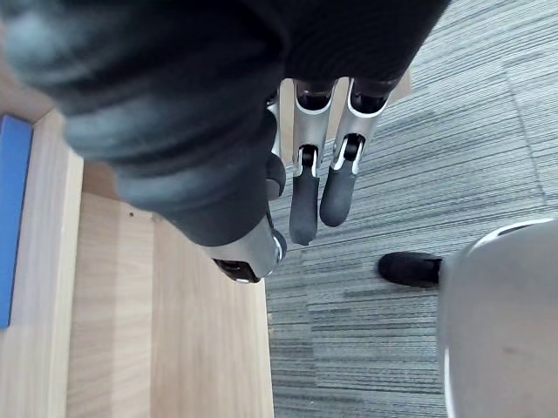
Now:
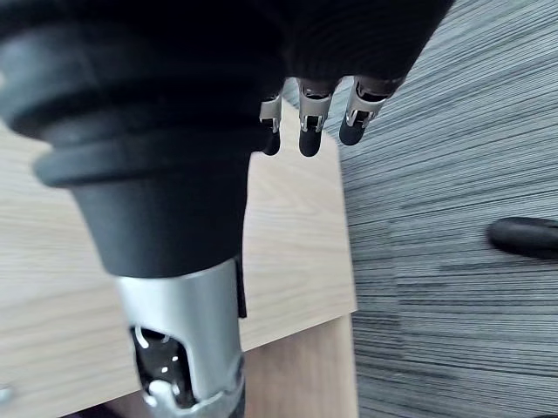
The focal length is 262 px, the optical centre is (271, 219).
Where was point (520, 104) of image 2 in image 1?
[402, 151]
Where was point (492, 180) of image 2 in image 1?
[382, 215]
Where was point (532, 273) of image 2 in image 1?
[415, 297]
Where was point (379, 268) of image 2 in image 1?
[295, 297]
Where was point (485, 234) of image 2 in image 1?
[377, 264]
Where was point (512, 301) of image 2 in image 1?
[401, 324]
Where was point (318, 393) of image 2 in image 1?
out of view
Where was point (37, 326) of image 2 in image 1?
out of view
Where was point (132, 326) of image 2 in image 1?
on the gripper
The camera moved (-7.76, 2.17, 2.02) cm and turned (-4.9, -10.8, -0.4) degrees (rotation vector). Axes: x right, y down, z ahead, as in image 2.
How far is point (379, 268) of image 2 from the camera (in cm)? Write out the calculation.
In image 1: (295, 297)
Lens distortion: small
With the camera's turn undone = (295, 297) rotated by (4.9, 10.8, 0.4) degrees = (345, 276)
Parallax in x = 345 - 379 = -34 px
Pixels from centre = 345 - 271 = 74 px
Depth = (focal length × move right - pixels from centre × move ahead) / parallax = (262 × (-7.76) - 74 × 2.02) / (-34) = (-2033.12 - 149.48) / (-34) = -2182.6 / (-34) = 64.2 cm
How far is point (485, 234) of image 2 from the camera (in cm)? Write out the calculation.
In image 1: (377, 264)
Lens distortion: small
With the camera's turn undone = (377, 264) rotated by (4.9, 10.8, 0.4) degrees = (438, 246)
Parallax in x = 438 - 485 = -47 px
Pixels from centre = 438 - 271 = 167 px
Depth = (focal length × move right - pixels from centre × move ahead) / parallax = (262 × (-7.76) - 167 × 2.02) / (-47) = (-2033.12 - 337.34) / (-47) = -2370.46 / (-47) = 50.4 cm
